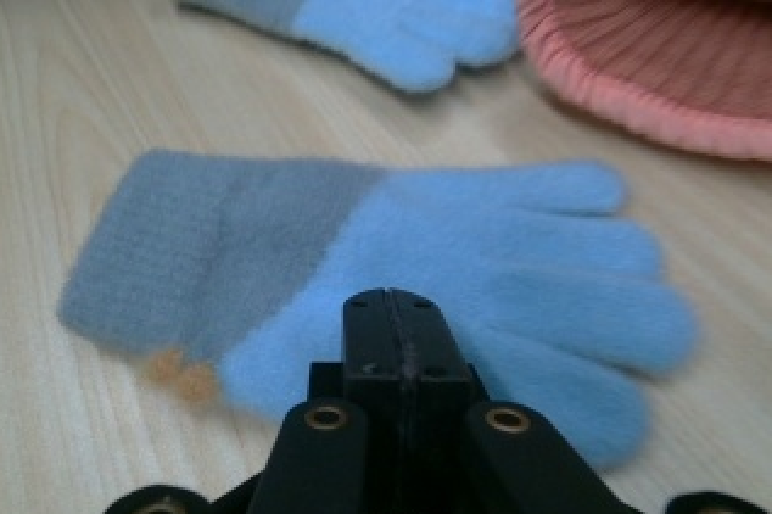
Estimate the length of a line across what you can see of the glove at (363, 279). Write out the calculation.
True size: about 13.7 cm
Edges: (90, 238), (694, 330)
Apparent size = sqrt((694 - 90)^2 + (330 - 238)^2) = 611 px
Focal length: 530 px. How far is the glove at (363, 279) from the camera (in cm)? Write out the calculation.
Distance = focal length * true size / apparent size = 530 * 13.7 / 611 = 11.9 cm
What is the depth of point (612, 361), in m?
0.108
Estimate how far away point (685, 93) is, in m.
0.127
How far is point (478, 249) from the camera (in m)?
0.118
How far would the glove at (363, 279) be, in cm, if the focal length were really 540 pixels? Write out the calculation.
Distance = focal length * true size / apparent size = 540 * 13.7 / 611 = 12.1 cm
